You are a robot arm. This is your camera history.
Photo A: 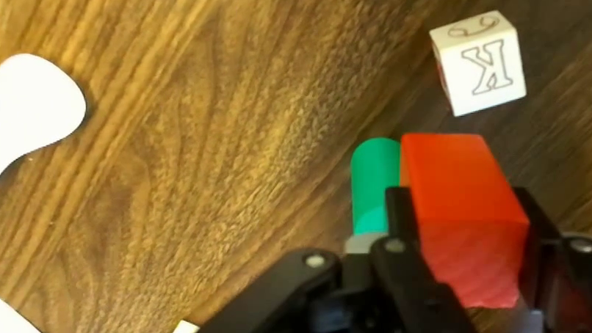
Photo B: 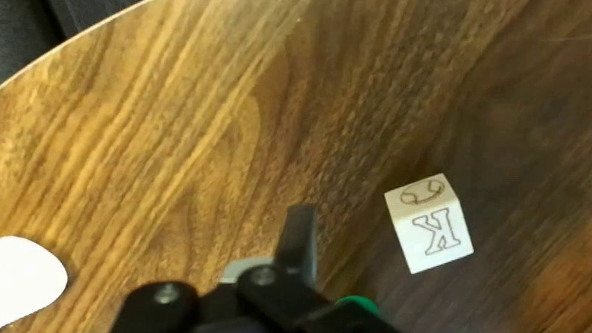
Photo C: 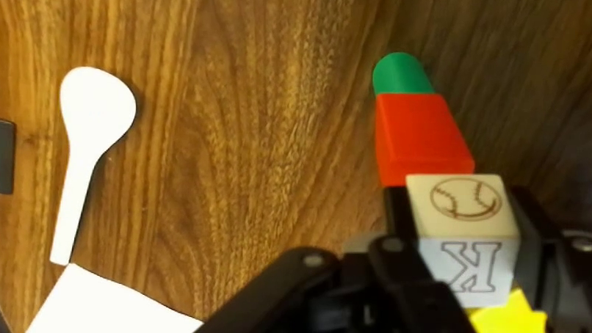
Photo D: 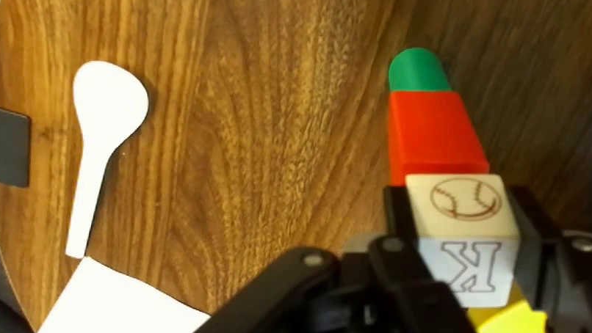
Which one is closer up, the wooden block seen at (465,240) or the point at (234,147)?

The wooden block seen at (465,240)

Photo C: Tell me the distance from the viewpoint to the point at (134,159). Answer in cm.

33 centimeters

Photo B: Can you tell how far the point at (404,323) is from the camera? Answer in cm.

29 centimeters

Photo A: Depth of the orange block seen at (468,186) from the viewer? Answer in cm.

15 centimeters

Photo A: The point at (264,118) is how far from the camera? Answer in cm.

26 centimeters

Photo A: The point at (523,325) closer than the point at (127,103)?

No

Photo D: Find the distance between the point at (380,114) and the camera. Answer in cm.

29 centimeters

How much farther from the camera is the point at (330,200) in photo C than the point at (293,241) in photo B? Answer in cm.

20 centimeters

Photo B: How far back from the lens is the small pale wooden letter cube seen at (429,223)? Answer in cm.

23 centimeters

